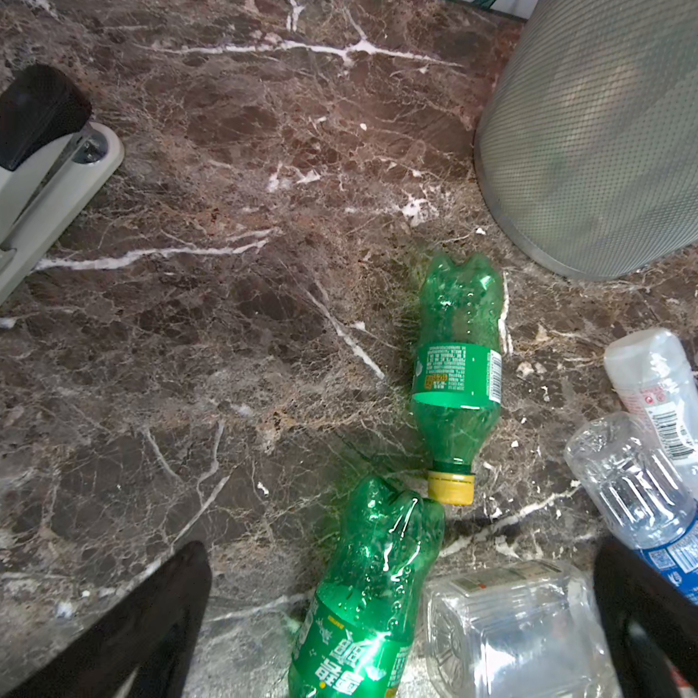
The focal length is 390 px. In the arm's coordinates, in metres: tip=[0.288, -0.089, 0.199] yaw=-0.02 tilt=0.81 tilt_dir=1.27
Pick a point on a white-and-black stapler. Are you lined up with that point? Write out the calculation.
White-and-black stapler: pixel (3, 199)
Going straight down, the gripper lands at: (318, 505)
Gap right in the image: about -0.189 m
Gap up in the image: about 0.159 m
Image right, in the arm's axes = (cos(yaw), sin(yaw)) = (cos(-0.02), sin(-0.02)) = (1.000, -0.020)
Image up, in the arm's axes = (-sin(yaw), cos(yaw)) = (0.020, 1.000)
Move = gap right * image right + gap up * image up = -0.189 * (1.000, -0.020) + 0.159 * (0.020, 1.000) = (-0.186, 0.163) m
Goal = tip + move = (0.288, -0.089) + (-0.186, 0.163) = (0.102, 0.074) m
Distance to move = sqrt((-0.186)^2 + 0.163^2) = 0.247 m
Lined up (within 0.02 m)? 0.247 >= 0.02, so no
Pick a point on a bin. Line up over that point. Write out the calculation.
Bin: pixel (697, 138)
Going straight down, the gripper lands at: (318, 505)
Gap right in the image: about 0.175 m
Gap up in the image: about 0.177 m
Image right, in the arm's axes = (cos(yaw), sin(yaw)) = (cos(-0.02), sin(-0.02)) = (1.000, -0.020)
Image up, in the arm's axes = (-sin(yaw), cos(yaw)) = (0.020, 1.000)
Move = gap right * image right + gap up * image up = 0.175 * (1.000, -0.020) + 0.177 * (0.020, 1.000) = (0.179, 0.173) m
Goal = tip + move = (0.288, -0.089) + (0.179, 0.173) = (0.467, 0.084) m
Distance to move = sqrt(0.179^2 + 0.173^2) = 0.249 m
Lined up before moving (within 0.02 m)? 0.249 >= 0.02, so no
